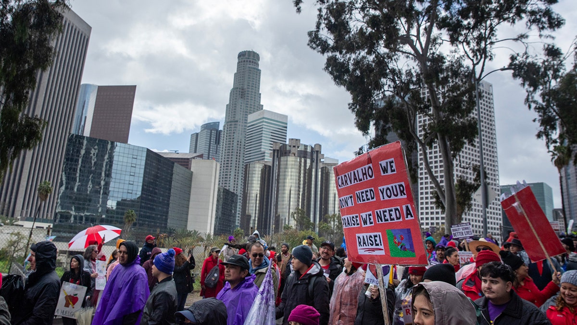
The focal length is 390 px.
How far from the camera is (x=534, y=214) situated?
4.92 meters

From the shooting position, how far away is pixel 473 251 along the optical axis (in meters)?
7.53

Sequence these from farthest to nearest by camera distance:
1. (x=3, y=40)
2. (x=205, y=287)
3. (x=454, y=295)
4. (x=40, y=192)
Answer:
(x=40, y=192) > (x=3, y=40) > (x=205, y=287) > (x=454, y=295)

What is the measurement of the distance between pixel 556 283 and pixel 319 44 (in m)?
18.2

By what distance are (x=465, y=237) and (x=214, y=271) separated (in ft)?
22.7

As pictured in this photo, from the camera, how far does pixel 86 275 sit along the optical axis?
19.9 feet

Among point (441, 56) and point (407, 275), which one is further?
point (441, 56)

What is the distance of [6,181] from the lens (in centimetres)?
7831

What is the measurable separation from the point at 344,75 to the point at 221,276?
14.9 meters

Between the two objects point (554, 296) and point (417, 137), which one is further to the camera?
point (417, 137)

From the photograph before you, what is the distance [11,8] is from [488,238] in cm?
1906

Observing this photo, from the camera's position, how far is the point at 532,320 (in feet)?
10.0

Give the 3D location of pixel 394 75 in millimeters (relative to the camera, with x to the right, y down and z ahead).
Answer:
(5383, -4414, 19703)

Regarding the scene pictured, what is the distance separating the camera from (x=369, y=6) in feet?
64.1

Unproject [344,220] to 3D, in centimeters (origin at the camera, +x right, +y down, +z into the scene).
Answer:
(61, 62, 417)

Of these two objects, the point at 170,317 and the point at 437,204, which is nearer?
the point at 170,317

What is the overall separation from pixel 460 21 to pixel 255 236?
15480 millimetres

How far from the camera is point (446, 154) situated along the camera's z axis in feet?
58.7

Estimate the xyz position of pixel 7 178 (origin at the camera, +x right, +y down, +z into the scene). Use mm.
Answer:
(-56513, 3191, 77688)

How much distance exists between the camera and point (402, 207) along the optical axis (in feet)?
10.9

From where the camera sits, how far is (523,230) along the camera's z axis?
5016mm

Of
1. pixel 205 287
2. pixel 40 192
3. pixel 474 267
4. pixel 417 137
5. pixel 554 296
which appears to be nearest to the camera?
pixel 554 296

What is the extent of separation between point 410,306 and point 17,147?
17.2 metres
